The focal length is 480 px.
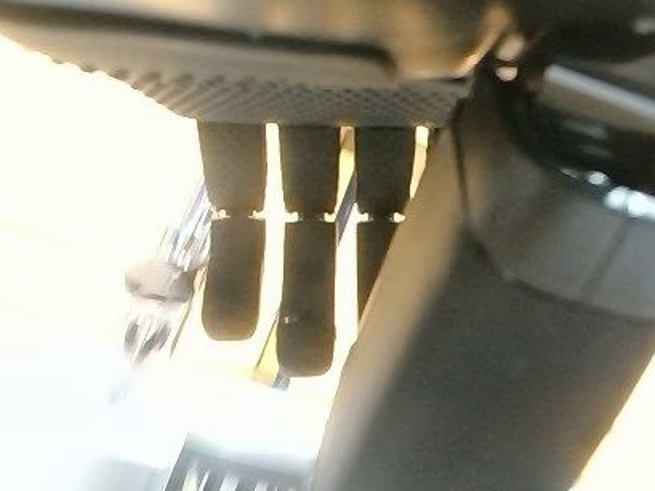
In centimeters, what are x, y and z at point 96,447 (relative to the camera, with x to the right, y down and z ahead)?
(-12.9, 11.4, 28.1)

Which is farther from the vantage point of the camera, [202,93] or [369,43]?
[202,93]

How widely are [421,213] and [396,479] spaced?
0.126 feet

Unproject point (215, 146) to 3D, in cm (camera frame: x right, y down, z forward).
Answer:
(-2.8, -2.5, 12.6)

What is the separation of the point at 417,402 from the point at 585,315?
2.4 centimetres

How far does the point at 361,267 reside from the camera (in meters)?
0.130

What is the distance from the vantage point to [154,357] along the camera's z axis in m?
0.315

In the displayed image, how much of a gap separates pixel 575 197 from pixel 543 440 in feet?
0.107

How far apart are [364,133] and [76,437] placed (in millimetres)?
260

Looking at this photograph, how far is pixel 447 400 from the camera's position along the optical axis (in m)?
0.060

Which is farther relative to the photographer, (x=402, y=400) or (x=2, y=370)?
(x=2, y=370)

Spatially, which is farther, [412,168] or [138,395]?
[138,395]

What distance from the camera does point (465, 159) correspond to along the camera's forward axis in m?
0.055

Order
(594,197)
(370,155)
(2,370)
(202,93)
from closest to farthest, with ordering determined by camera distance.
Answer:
(594,197) < (202,93) < (370,155) < (2,370)

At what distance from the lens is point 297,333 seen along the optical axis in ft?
0.438

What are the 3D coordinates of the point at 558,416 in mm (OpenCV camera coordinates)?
(29, 21, 57)

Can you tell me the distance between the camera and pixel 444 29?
5.2cm

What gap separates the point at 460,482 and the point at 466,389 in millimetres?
16

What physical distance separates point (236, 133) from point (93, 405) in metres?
0.233

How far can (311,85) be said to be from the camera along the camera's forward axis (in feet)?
0.237

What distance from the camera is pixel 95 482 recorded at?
0.275 metres

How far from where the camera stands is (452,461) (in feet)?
0.208

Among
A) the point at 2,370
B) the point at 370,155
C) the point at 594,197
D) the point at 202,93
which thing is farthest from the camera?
the point at 2,370
